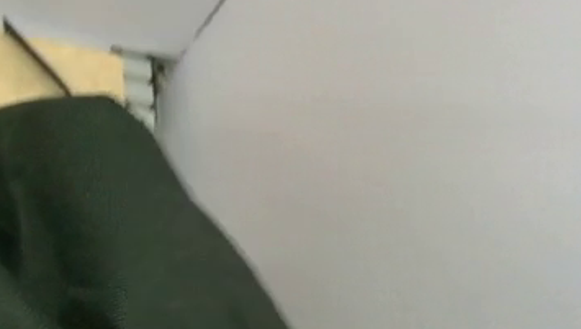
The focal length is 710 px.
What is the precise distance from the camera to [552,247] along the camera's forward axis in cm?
32.9

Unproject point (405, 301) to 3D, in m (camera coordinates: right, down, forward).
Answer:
(0.066, 0.080, 0.406)

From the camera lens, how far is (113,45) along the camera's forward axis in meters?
0.712

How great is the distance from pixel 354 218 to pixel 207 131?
24.6 centimetres

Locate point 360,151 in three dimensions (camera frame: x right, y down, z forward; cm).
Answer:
(4.5, -0.7, 46.2)

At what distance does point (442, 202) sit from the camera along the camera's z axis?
39.4 centimetres

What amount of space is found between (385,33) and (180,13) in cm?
28.5

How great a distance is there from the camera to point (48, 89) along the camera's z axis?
646 millimetres

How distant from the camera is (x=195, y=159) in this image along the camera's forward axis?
673 millimetres

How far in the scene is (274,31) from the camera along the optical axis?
0.583m

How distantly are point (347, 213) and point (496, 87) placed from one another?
0.135 metres

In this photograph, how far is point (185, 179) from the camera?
0.686 m

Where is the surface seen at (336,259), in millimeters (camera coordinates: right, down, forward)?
(30, 63, 467)

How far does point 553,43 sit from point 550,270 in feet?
0.357

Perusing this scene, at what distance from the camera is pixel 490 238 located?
36.2 cm

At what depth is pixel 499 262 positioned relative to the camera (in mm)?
354

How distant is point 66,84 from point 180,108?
11.5 centimetres
